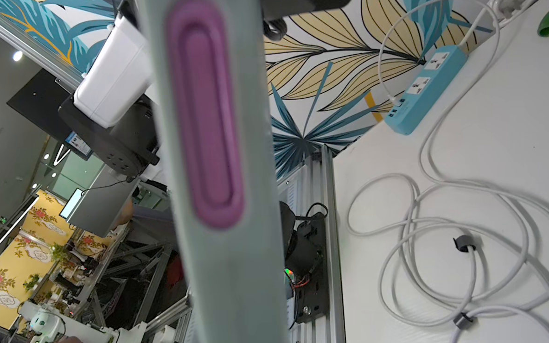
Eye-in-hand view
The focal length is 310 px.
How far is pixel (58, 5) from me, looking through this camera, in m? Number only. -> 0.639
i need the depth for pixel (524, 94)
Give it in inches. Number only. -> 17.4
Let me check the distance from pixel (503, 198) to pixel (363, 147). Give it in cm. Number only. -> 29.9
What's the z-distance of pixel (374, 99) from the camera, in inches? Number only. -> 28.4
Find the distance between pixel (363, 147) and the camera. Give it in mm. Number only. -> 666
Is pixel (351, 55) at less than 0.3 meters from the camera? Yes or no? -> No.
